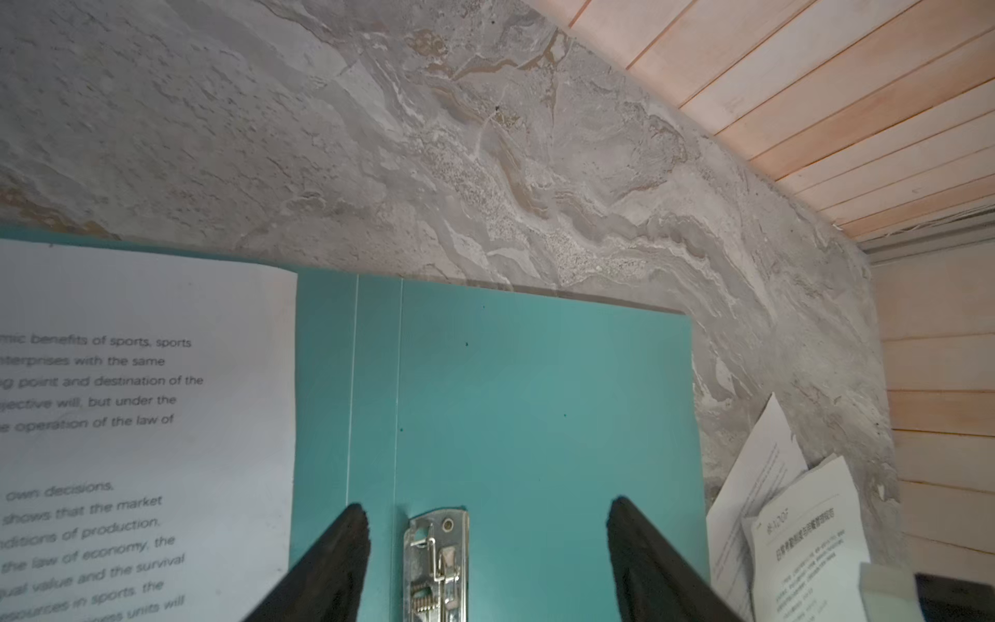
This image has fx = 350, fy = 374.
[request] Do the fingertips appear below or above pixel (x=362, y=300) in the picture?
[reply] below
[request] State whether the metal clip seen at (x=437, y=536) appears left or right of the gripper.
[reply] left
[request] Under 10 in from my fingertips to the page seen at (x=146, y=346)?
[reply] yes
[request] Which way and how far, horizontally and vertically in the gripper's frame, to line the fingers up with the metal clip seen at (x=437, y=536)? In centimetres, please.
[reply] left: 2.2 cm and down: 7.2 cm
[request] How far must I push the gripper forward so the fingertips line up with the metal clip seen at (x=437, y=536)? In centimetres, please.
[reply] about 4.3 cm
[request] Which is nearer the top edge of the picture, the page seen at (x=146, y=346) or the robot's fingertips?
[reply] the page seen at (x=146, y=346)
